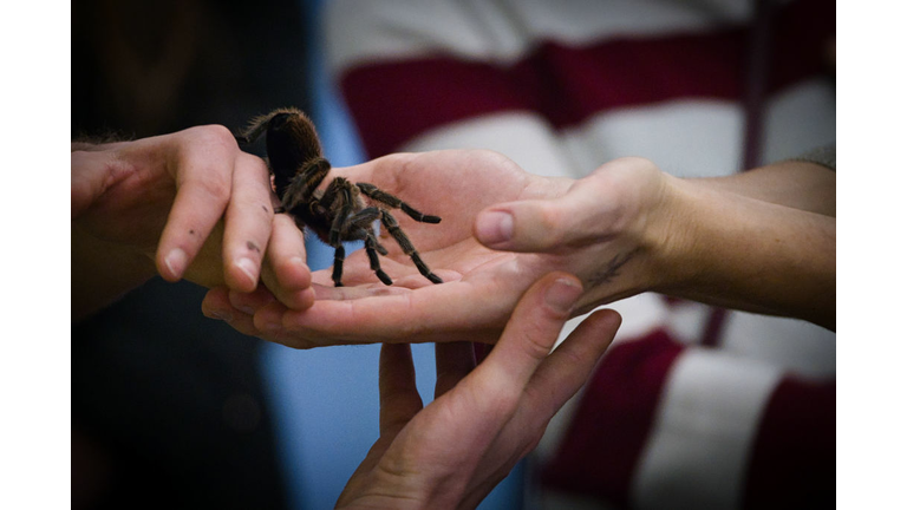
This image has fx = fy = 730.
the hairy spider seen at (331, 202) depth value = 27.6 cm
